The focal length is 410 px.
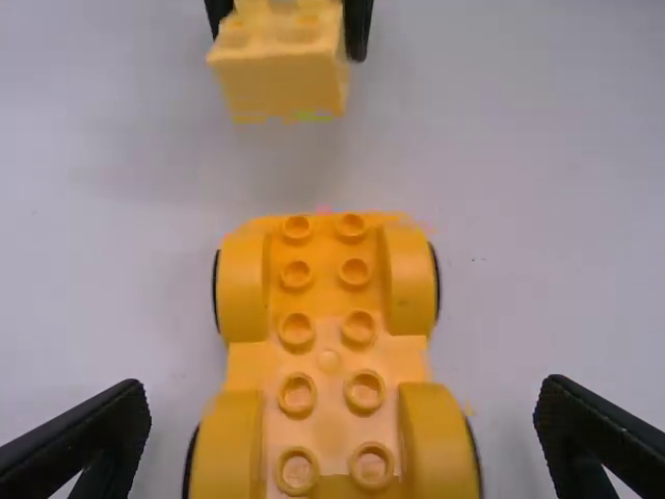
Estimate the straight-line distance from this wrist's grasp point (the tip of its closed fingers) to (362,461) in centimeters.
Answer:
1.3

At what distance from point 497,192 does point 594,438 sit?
0.107 metres

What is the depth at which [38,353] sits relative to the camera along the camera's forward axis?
0.122 m

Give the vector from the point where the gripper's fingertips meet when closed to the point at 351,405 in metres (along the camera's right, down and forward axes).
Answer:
(0.002, 0.001, -0.002)

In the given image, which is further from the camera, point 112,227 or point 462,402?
point 112,227

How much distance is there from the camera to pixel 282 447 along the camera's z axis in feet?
0.293

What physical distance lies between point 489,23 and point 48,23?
0.251 meters

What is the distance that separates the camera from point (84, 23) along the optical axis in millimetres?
226

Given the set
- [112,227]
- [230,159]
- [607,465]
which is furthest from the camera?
[230,159]

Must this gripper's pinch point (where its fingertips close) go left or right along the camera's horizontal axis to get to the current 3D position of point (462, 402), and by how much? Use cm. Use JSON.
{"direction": "right", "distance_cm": 3.5}

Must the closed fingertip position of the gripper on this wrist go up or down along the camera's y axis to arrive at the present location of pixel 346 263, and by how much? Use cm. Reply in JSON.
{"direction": "up", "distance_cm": 3.2}

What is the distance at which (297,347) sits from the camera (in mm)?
101

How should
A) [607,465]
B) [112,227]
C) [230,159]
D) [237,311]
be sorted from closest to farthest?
[607,465], [237,311], [112,227], [230,159]

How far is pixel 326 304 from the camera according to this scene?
109 millimetres

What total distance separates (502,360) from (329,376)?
0.191ft

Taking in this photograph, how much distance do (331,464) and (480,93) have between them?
0.181m

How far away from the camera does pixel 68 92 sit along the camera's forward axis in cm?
19.2

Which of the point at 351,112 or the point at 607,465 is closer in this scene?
the point at 607,465

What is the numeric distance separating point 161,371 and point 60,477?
0.175ft

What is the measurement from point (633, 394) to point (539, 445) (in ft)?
0.114

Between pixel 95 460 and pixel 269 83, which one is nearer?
pixel 95 460

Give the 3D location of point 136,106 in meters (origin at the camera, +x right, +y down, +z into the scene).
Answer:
(-0.095, -0.068, 0.187)

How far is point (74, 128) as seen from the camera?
17.8cm

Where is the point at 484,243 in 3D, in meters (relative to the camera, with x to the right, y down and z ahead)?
(0.052, -0.004, 0.148)

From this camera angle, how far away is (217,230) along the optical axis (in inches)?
5.85

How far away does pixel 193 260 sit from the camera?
0.141m

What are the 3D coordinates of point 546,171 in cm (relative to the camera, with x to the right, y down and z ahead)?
(8.6, -3.5, 17.0)
